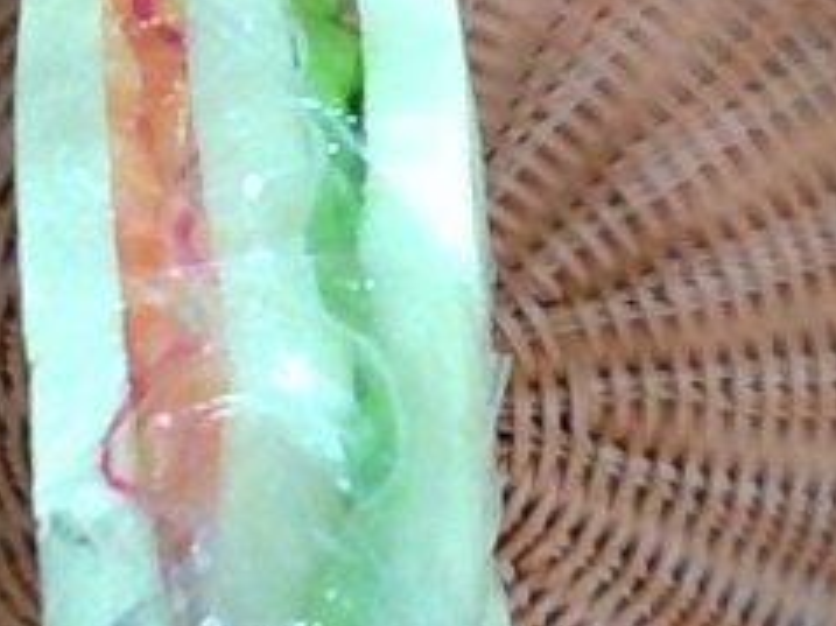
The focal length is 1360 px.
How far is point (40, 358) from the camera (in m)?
0.118
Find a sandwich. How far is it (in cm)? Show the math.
Pixel: (246, 417)
Edge pixels: (31, 441), (492, 420)
Size in the image = sqrt((492 - 31)^2 + (441 - 420)^2) = 461 px
Actual size ≈ 4.0 cm
Depth = focal length * actual size / size in the image = 1360 * 4.0 / 461 = 11.8 cm
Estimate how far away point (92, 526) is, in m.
0.112
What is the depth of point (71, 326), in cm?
11.8
